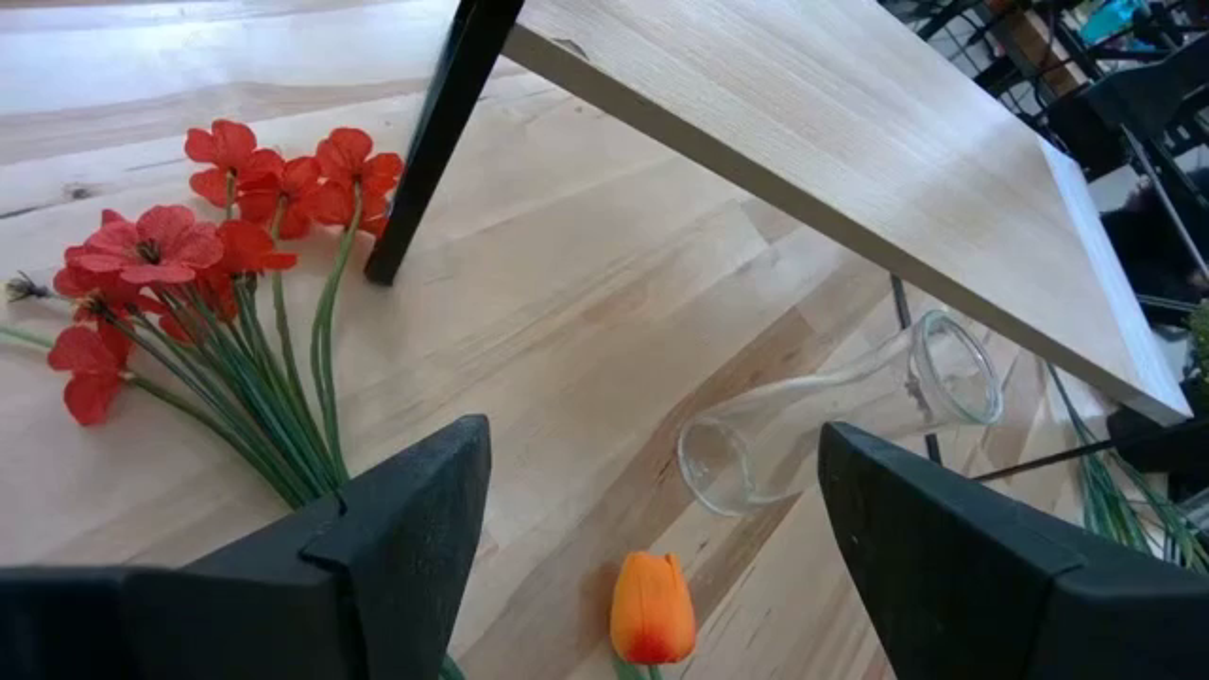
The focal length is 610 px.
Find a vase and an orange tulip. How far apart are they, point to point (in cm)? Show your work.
Vase: at (917, 388), depth ≈ 24.8 cm
Orange tulip: at (652, 626), depth ≈ 24.7 cm
Offset across the image ≈ 14.5 cm
Depth offset = 24.8 - 24.7 = 0.1 cm
Straight-line distance = √(offset across the image² + depth offset²) = √(14.5² + 0.1²) = 14.5 cm
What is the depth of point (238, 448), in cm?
22.2
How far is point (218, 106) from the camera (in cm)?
27.6
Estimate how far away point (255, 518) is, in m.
0.218
